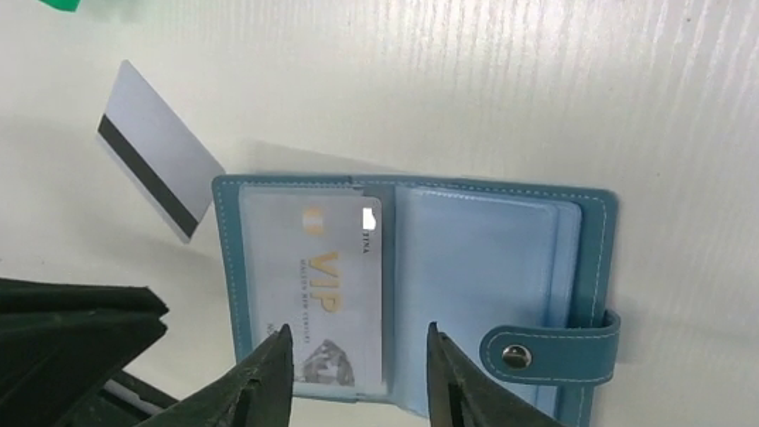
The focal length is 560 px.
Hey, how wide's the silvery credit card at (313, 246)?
I'd say 0.057 m.
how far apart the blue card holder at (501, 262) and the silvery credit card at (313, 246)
I'd say 0.074 m.
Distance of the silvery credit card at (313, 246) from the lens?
About 0.222 m.
